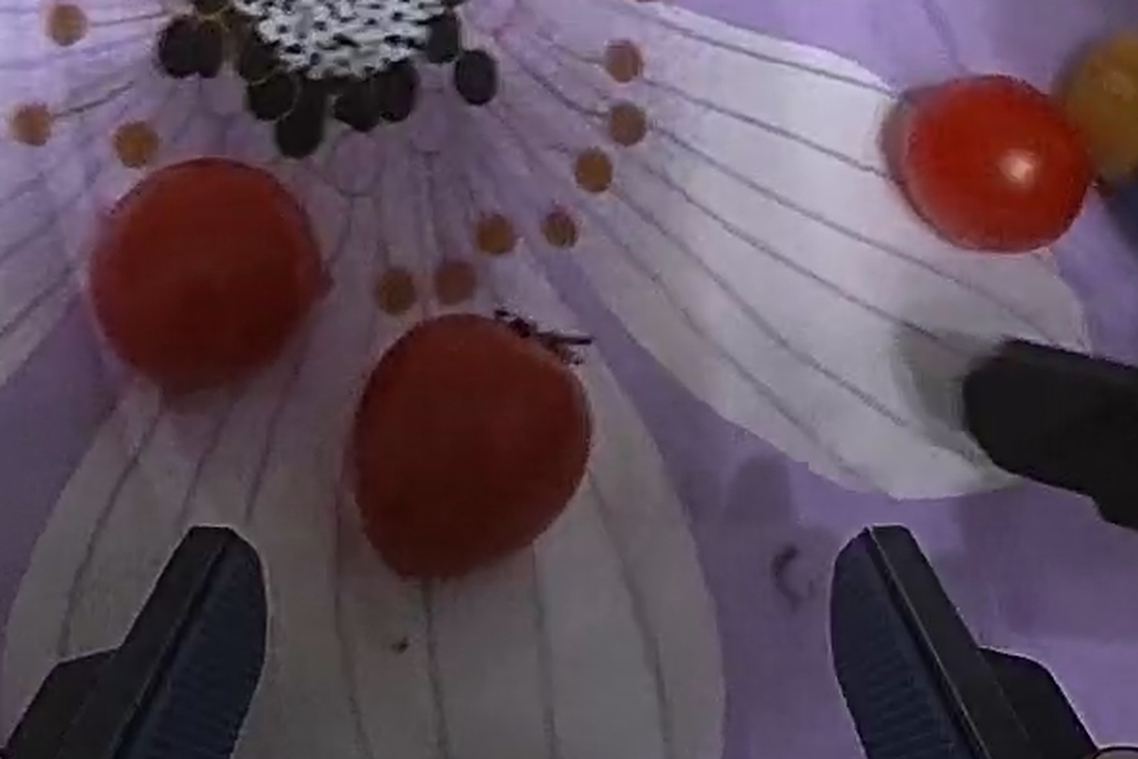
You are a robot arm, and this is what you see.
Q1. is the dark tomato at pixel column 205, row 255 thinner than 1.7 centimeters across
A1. No.

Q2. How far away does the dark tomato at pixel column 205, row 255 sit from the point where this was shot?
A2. Around 13.1 centimeters.

